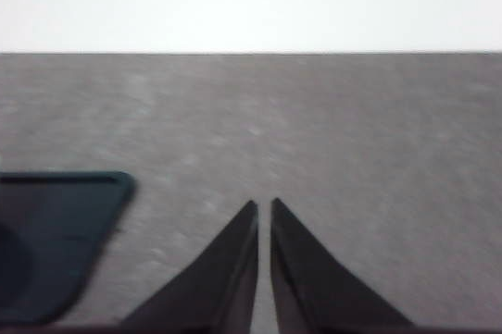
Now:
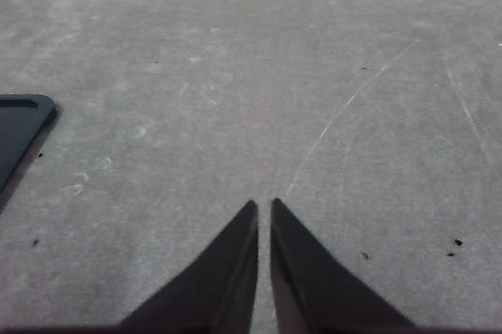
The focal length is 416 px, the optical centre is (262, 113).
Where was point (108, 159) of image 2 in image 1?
[180, 235]
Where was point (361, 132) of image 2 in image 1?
[422, 207]
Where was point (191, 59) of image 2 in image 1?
[253, 131]
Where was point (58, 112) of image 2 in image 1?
[135, 187]
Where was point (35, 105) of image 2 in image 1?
[115, 181]
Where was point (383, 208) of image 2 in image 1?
[449, 292]
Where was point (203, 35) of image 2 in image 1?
[262, 106]
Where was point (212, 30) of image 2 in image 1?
[271, 100]
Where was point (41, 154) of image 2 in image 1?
[121, 229]
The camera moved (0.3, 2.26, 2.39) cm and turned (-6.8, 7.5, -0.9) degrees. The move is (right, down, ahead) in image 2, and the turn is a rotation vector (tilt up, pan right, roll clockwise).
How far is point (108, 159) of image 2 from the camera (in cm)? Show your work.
Match in image 1: (180, 235)
Lens distortion: small
Corrected for the turn = (180, 235) rotated by (6.8, -7.5, 0.9) degrees = (123, 184)
Shift in y = 184 - 159 = 25 px
Pixels from centre = 184 - 113 = 71 px
Depth = (focal length × move down - pixels from centre × move ahead) / shift = (416 × 2.26 - 71 × 2.39) / 25 = (940.16 - 169.69) / 25 = 770.47 / 25 = 30.8 cm
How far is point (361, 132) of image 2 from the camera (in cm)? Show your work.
Match in image 1: (422, 207)
Lens distortion: small
Corrected for the turn = (422, 207) rotated by (6.8, -7.5, 0.9) degrees = (359, 155)
Shift in y = 155 - 132 = 23 px
Pixels from centre = 155 - 113 = 42 px
Depth = (focal length × move down - pixels from centre × move ahead) / shift = (416 × 2.26 - 42 × 2.39) / 23 = (940.16 - 100.38) / 23 = 839.78 / 23 = 36.5 cm
